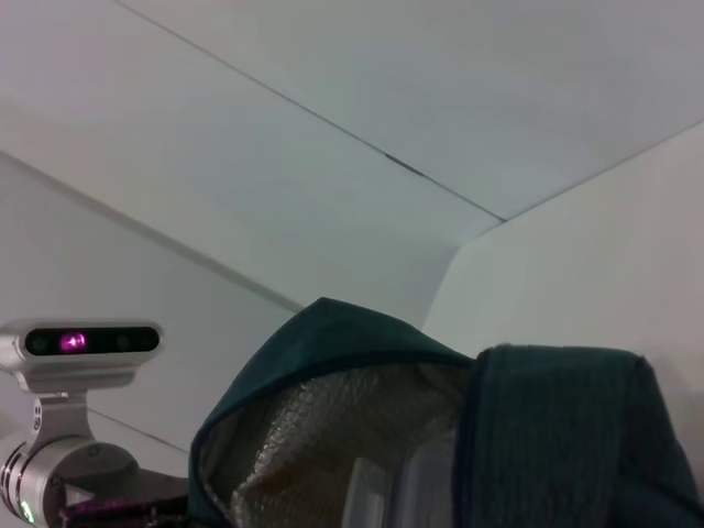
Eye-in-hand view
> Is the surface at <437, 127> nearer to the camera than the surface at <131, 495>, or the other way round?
The surface at <131, 495>
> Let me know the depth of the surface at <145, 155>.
0.894 metres
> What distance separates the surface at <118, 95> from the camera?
0.756 metres
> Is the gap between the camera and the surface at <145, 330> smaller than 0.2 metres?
No
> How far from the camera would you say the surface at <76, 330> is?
0.395 metres
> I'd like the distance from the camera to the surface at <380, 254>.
0.887 metres
